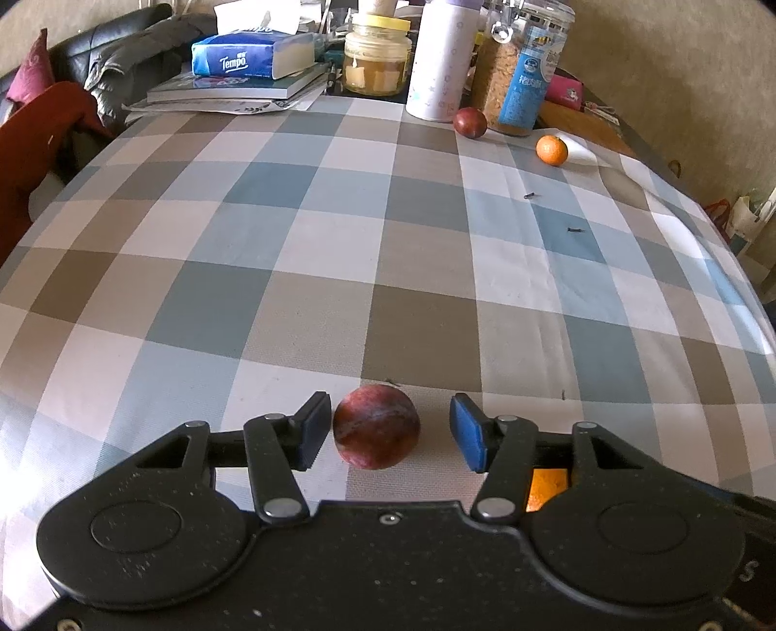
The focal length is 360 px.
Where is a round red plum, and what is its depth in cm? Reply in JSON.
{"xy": [376, 427], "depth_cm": 13.0}
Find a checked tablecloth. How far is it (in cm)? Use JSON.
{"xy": [339, 253], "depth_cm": 23.2}
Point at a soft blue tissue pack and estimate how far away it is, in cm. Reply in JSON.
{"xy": [255, 53], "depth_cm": 35.5}
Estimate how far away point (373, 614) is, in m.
0.037
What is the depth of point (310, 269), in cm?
22.1
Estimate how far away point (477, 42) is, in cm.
32.4
